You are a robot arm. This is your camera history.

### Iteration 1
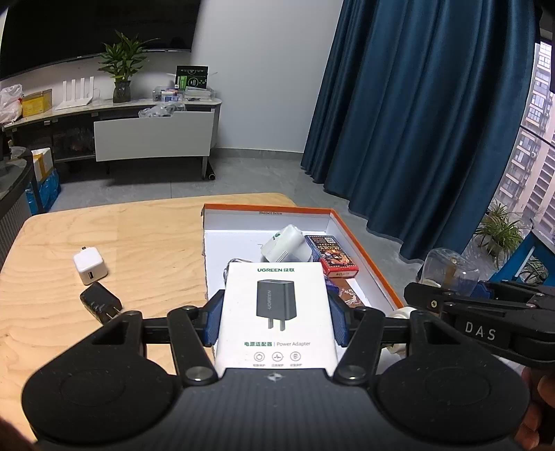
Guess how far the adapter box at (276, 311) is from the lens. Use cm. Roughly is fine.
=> 11 centimetres
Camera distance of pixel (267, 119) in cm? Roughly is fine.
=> 169 centimetres
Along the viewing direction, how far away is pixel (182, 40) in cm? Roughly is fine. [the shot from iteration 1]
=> 111 centimetres

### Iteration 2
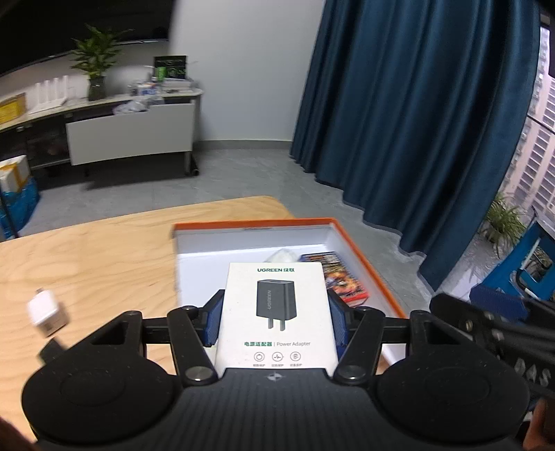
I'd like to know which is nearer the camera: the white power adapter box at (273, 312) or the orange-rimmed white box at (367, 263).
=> the white power adapter box
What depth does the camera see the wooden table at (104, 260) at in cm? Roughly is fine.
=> 30 centimetres
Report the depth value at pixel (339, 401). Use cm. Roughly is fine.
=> 5 centimetres
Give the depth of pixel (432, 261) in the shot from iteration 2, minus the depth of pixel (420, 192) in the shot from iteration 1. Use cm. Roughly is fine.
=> -16 centimetres
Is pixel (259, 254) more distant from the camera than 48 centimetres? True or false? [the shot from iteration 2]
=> false
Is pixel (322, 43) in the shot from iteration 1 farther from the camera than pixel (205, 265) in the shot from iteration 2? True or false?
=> true
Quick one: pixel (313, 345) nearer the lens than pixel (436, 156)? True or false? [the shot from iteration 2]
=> true
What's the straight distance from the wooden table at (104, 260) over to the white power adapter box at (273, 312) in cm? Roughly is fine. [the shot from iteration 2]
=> 30 centimetres
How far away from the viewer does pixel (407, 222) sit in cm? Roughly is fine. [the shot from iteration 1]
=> 117 centimetres
